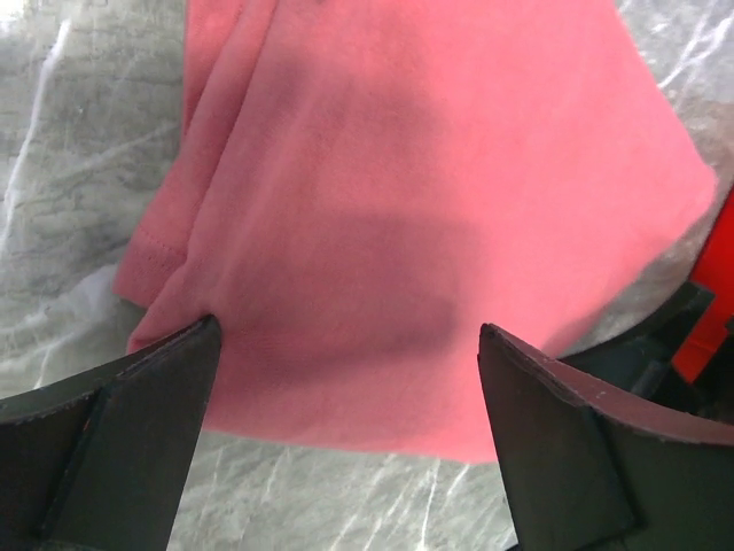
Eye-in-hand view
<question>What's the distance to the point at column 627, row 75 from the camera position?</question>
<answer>Looks like 19.8 cm.</answer>
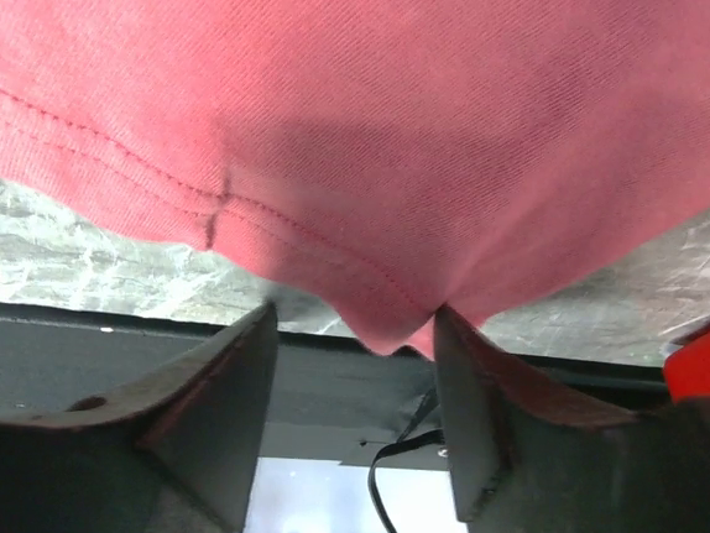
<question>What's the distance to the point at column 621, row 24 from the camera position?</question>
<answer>Looks like 7.9 cm.</answer>
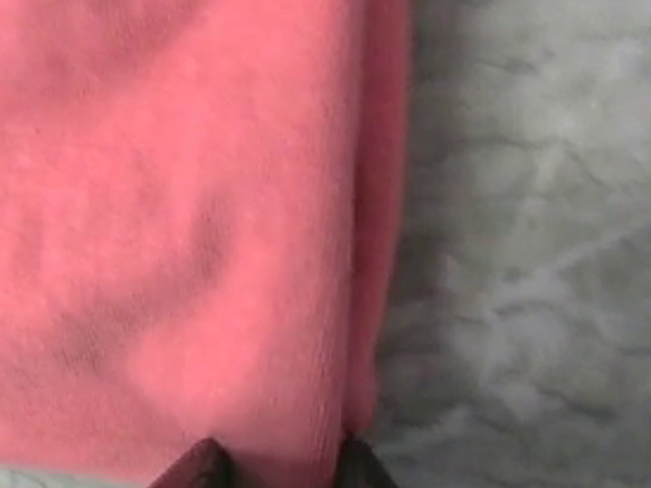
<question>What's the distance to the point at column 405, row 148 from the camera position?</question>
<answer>Looks like 12.6 cm.</answer>
